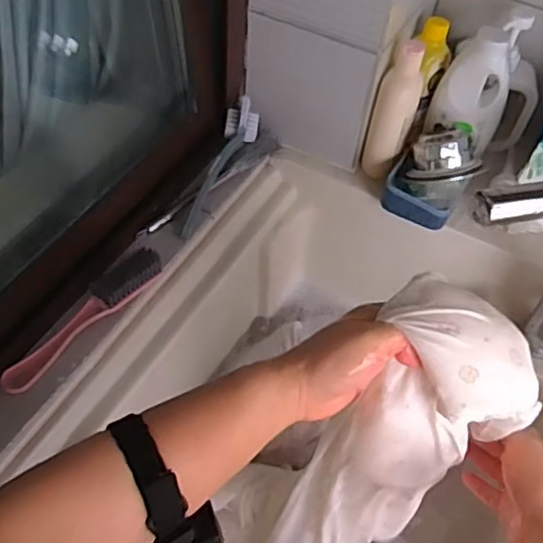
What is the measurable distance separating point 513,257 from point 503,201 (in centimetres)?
26.9

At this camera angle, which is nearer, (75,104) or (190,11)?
(190,11)

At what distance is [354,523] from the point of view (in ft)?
1.900

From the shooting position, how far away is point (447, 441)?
471 millimetres

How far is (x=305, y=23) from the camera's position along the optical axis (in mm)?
698

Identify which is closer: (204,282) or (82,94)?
(204,282)

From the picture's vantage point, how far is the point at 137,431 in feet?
1.255

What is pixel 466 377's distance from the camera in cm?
40.6

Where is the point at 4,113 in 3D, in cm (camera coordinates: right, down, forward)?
(-30.9, -18.2, 70.7)

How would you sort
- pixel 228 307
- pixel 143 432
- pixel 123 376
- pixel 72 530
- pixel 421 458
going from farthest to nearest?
1. pixel 228 307
2. pixel 123 376
3. pixel 421 458
4. pixel 143 432
5. pixel 72 530

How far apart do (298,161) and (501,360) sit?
0.454 meters

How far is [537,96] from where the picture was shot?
775 mm

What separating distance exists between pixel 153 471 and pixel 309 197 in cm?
51.7

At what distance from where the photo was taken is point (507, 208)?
1.574 ft

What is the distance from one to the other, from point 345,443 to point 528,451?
0.135 meters

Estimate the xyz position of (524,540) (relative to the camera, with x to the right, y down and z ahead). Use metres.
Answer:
(0.183, 0.196, 0.450)

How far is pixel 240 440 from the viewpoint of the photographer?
1.341 feet

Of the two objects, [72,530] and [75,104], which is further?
[75,104]

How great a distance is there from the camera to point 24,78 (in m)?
0.693

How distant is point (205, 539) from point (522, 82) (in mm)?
649

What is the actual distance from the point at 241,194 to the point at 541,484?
464 millimetres

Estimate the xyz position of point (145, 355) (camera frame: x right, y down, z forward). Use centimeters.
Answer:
(-13.5, 9.0, 65.4)

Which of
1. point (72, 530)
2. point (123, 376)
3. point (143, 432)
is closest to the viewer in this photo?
point (72, 530)
